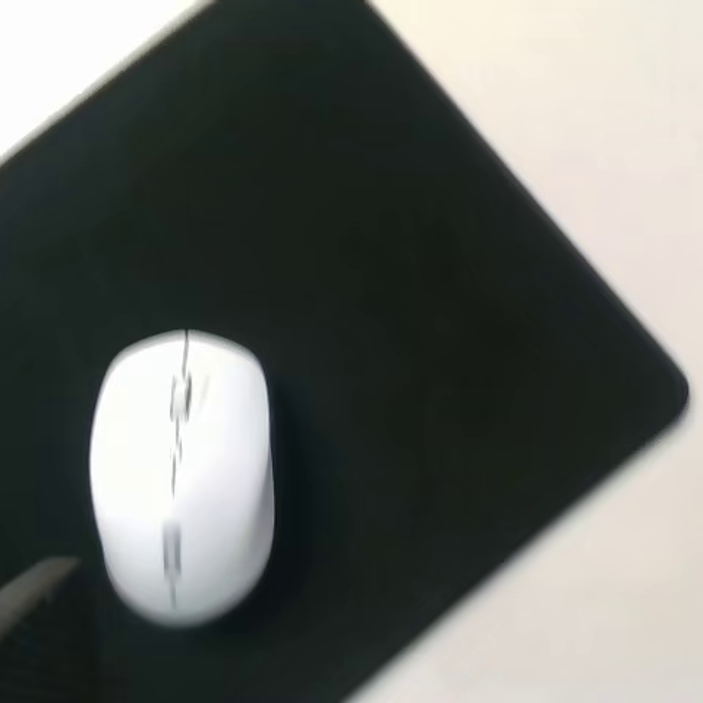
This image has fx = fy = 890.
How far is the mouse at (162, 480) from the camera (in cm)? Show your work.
Real size ≈ 6.2 cm
Edge pixels: (90, 484), (272, 475)
Apparent size = sqrt((272 - 90)^2 + (484 - 475)^2) = 182 px
Distance = focal length * real size / apparent size = 890 * 6.2 / 182 = 30.3 cm
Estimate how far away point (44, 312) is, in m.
0.35
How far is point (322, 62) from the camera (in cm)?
36.9
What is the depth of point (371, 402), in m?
0.36
